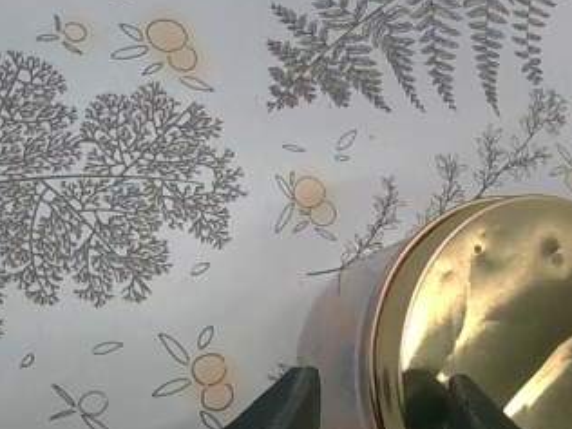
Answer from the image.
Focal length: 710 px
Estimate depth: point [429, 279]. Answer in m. Depth: 0.15 meters.
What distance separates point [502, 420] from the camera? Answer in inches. Roughly 4 inches from the viewpoint.
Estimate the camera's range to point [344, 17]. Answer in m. Roughly 0.24 meters.
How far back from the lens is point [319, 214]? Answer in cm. Close to 22 centimeters.
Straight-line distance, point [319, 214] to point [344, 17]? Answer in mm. Close to 66 millimeters.
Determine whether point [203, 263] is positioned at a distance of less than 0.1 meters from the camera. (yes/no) No
